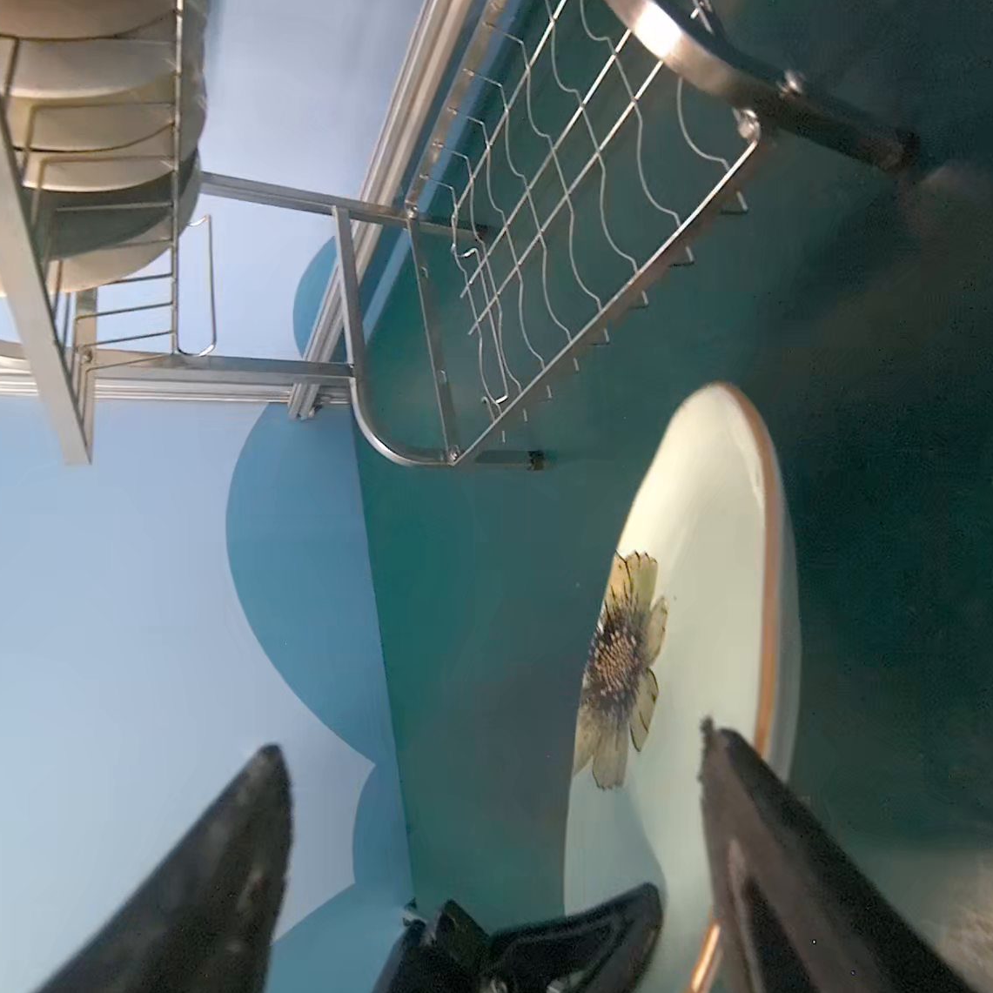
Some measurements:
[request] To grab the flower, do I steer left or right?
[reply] Right
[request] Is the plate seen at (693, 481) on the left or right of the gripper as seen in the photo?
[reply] Right
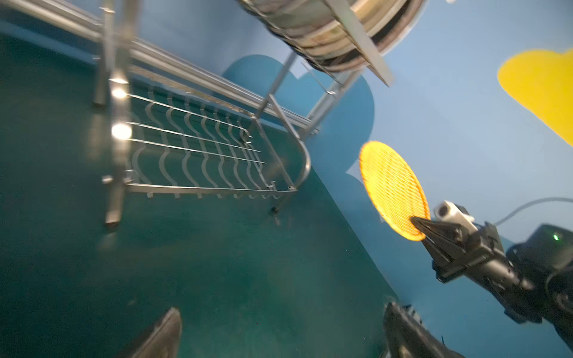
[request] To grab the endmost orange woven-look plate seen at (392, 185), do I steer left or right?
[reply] Right
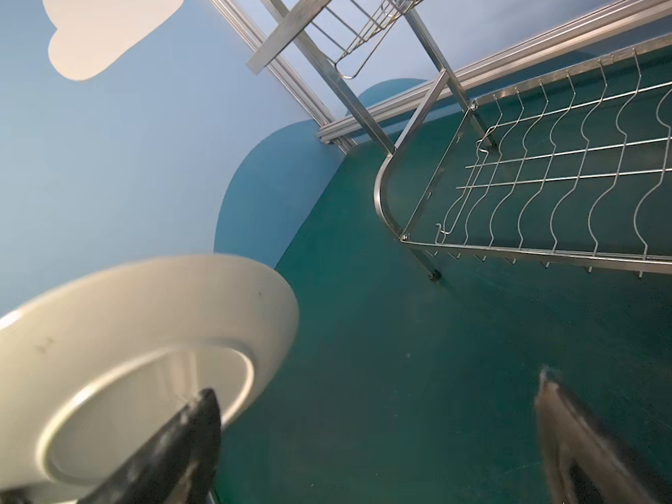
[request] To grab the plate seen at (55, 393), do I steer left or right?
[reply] Left
